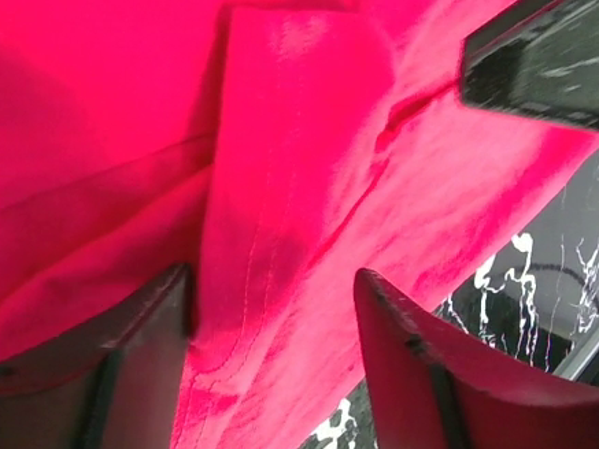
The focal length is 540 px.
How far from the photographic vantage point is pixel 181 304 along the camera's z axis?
0.130 meters

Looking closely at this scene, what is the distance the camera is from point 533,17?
12.3cm

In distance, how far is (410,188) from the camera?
216 millimetres

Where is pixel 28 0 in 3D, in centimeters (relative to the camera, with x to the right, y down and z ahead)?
(-5.5, -4.5, 10.4)

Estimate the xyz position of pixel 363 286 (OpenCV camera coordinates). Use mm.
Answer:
(16, 16, 139)

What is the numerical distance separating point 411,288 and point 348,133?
0.096 m

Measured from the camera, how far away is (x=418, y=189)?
223mm

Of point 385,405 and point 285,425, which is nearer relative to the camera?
point 385,405

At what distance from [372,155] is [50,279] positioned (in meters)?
0.110

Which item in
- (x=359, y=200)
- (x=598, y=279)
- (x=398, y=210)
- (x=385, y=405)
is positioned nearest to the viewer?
(x=385, y=405)

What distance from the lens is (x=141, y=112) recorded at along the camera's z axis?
128 millimetres

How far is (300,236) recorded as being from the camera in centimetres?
15.6

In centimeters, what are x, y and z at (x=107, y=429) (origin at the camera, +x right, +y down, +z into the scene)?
(-2.8, 3.0, 7.6)

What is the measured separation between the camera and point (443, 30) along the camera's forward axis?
0.205m

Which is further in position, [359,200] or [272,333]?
[359,200]

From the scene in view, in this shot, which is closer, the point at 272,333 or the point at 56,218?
the point at 56,218

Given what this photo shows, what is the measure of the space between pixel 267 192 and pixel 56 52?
62mm

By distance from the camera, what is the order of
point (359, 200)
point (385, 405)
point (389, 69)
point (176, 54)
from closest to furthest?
1. point (385, 405)
2. point (176, 54)
3. point (389, 69)
4. point (359, 200)

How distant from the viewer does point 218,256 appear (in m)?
0.145

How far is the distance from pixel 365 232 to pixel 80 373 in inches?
5.49

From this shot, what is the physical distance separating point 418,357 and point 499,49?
0.077 m

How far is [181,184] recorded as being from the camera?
14.1 centimetres
